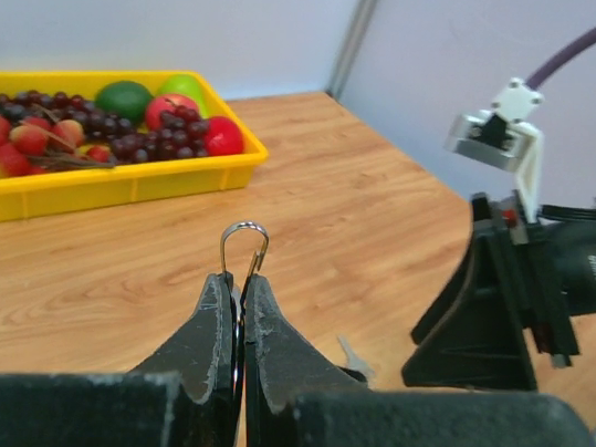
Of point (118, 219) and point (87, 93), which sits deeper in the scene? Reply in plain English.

Of point (118, 219) and point (87, 93), the more distant from the viewpoint is point (87, 93).

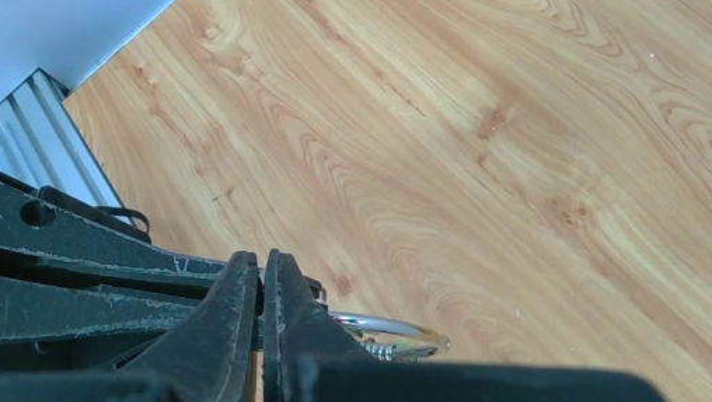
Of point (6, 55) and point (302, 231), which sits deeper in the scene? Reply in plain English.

Of point (6, 55) and point (302, 231), the more distant from the viewpoint is point (6, 55).

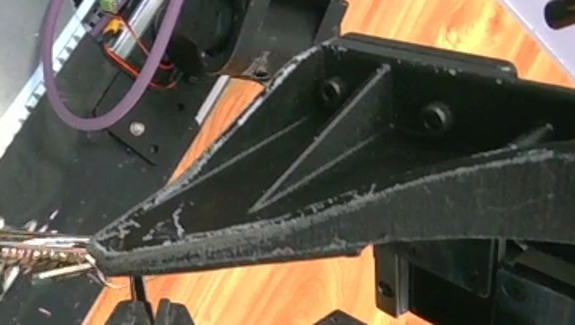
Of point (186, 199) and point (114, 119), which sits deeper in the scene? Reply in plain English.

Of point (186, 199) and point (114, 119), the more distant from the viewpoint is point (114, 119).

